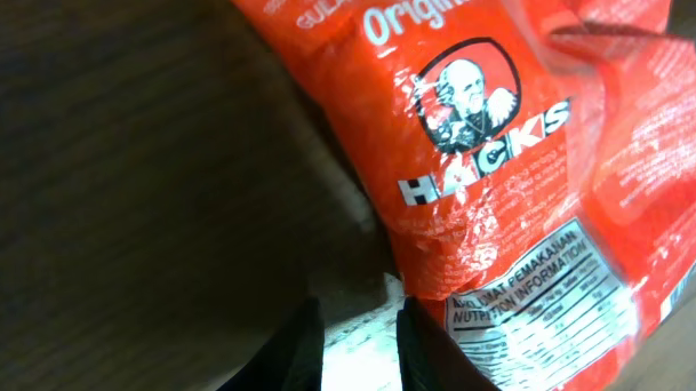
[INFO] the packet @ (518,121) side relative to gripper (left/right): right
